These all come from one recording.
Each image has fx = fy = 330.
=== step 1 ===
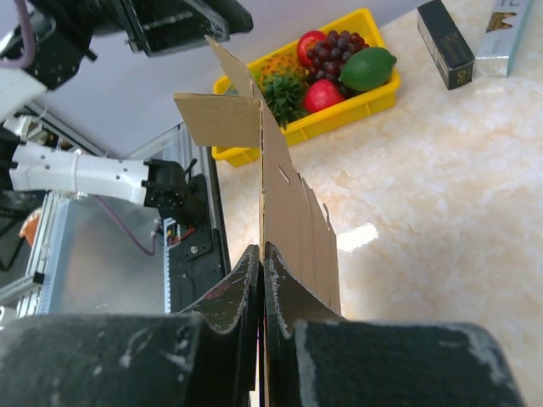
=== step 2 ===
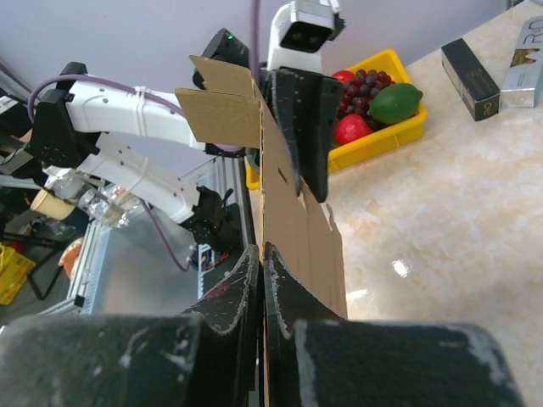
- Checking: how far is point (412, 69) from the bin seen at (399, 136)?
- roughly 9.4in
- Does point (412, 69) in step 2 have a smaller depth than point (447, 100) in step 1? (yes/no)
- no
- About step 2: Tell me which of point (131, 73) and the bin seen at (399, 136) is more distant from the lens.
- point (131, 73)
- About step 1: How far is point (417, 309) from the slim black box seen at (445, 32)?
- roughly 18.4in
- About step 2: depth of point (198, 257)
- roughly 29.6in
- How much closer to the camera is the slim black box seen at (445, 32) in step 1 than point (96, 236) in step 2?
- 18.3in
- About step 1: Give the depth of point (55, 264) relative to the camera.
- roughly 32.8in
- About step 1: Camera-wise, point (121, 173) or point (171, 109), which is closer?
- point (121, 173)
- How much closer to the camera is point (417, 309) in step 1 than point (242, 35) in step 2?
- 10.9in
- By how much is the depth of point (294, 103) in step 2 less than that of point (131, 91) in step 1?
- 17.8in
